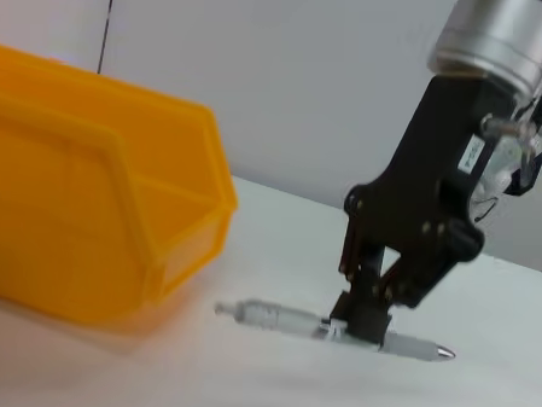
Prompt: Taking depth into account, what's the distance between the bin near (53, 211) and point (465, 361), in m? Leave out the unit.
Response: 0.291

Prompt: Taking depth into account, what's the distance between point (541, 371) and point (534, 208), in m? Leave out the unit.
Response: 1.828

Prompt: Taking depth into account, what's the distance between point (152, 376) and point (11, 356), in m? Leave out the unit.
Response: 0.072

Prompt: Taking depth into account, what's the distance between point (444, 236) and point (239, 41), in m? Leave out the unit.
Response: 0.524

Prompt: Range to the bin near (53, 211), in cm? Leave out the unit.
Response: 40.0

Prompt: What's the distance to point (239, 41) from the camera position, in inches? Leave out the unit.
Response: 31.5

